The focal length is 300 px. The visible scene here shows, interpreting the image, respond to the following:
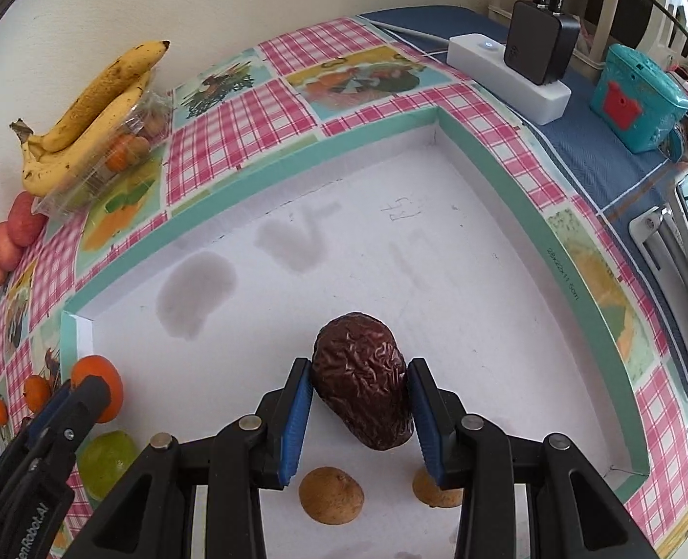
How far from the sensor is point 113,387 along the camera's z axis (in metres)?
0.121

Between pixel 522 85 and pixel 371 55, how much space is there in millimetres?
150

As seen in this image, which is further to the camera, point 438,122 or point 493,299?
point 438,122

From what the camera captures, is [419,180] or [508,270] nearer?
[508,270]

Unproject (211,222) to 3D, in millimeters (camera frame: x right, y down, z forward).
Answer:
(-77, -33, 159)

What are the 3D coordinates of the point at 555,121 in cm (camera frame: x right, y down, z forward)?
(16.9, -13.1, 17.3)

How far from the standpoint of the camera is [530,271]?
0.425 ft

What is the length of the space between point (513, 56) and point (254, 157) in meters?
0.212

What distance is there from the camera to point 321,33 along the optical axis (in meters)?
0.271

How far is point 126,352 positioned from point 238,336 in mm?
90

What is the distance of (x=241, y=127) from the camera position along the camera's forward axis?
0.674 feet

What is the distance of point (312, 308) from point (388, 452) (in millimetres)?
75

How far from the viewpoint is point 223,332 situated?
146 mm

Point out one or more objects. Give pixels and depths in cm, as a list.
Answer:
- mandarin (114, 378): 12.4 cm
- tray floor (382, 266): 14.5 cm
- white power strip (507, 76): 17.0 cm
- wrinkled dark red date (365, 378): 9.8 cm

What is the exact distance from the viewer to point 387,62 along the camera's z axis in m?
0.222

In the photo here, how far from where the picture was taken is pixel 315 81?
221 mm

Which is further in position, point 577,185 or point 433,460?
point 577,185

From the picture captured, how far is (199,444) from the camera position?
0.225 ft
